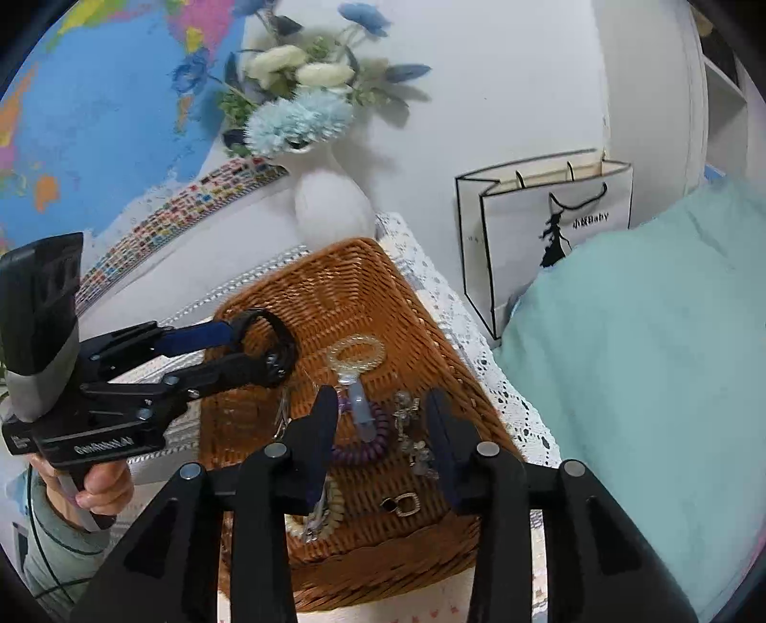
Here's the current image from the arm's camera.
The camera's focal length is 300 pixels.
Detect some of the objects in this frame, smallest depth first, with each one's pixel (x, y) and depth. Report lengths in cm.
1. pearl bracelet: [296, 526]; 15.8 cm
2. purple coil hair tie: [360, 453]; 18.1 cm
3. artificial flower bouquet: [294, 94]; 21.7 cm
4. white vase: [331, 208]; 30.4 cm
5. brown wicker basket: [341, 290]; 31.0 cm
6. white paper bag: [517, 219]; 36.4 cm

